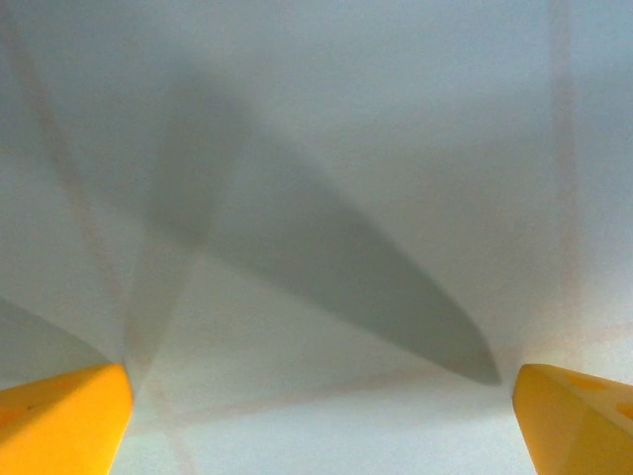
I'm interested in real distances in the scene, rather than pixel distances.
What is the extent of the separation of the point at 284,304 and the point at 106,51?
0.201 feet

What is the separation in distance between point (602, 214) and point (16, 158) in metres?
0.123

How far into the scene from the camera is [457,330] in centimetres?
9.1

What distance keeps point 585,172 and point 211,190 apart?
0.255 ft

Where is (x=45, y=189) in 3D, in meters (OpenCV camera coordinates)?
(-0.055, -0.010, 0.080)

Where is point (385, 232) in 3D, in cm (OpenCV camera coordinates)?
(1.5, -0.2, 8.4)

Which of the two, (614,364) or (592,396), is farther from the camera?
(614,364)

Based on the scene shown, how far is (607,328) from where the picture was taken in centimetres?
9.1

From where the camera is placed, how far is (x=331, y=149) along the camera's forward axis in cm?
7.8

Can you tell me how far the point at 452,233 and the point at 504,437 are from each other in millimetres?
58

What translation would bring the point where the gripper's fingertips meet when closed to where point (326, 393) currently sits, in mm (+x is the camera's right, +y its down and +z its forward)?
(2, 3, 1)

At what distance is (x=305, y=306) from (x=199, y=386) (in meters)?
0.033

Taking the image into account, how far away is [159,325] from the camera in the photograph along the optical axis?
0.089 m

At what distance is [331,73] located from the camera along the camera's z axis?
0.244ft

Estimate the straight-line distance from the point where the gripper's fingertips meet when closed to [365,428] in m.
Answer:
0.018

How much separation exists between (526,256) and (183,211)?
7.5 cm

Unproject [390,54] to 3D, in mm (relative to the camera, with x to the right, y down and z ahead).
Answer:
(14, -35, 74)

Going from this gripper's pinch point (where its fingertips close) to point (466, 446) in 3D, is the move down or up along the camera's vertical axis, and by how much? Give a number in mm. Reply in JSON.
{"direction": "down", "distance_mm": 20}

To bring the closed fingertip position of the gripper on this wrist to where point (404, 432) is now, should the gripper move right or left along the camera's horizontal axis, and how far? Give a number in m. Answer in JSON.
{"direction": "right", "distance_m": 0.021}

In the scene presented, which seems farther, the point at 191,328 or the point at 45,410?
the point at 191,328

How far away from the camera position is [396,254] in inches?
3.35

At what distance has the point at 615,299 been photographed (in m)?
0.089

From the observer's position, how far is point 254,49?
73mm

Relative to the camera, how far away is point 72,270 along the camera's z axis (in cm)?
8.5
